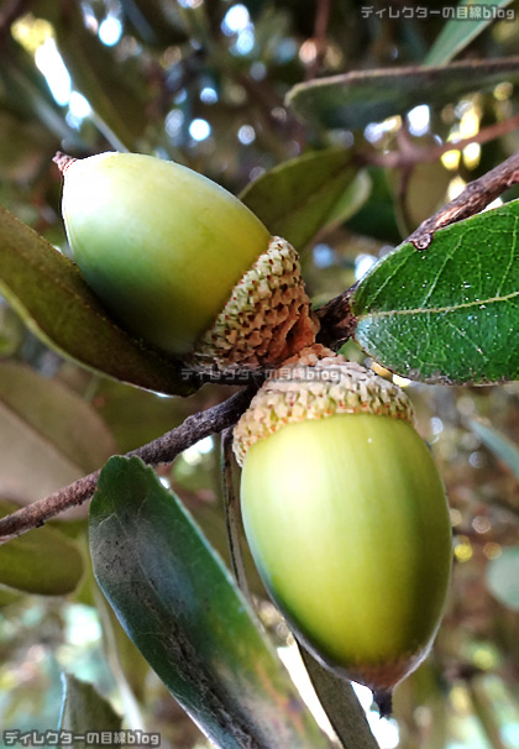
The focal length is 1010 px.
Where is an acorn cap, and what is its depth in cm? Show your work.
Pixel: (316, 397)
Endpoints: (236, 424), (393, 383)
Size in the image = √((393 − 236)² + (424 − 383)²) = 162 px
Actual size ≈ 1.2 cm
Distance from the camera = focal length × actual size / size in the image = 1010 × 1.2 / 162 = 7.5 cm
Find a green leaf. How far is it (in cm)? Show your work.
Pixel: (308, 194)
Endpoints: (252, 211), (365, 174)
Size in the image = √((365 − 252)² + (211 − 174)²) = 119 px
Actual size ≈ 1.3 cm
Distance from the camera = focal length × actual size / size in the image = 1010 × 1.3 / 119 = 11.0 cm
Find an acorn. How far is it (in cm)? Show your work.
Pixel: (345, 518)
Endpoints: (303, 352), (384, 708)
Size in the image = √((384 − 303)² + (708 − 352)²) = 365 px
Actual size ≈ 2.5 cm
Distance from the camera = focal length × actual size / size in the image = 1010 × 2.5 / 365 = 6.9 cm
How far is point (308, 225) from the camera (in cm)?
11.2
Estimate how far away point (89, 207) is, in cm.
7.3
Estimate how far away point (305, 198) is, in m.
0.11
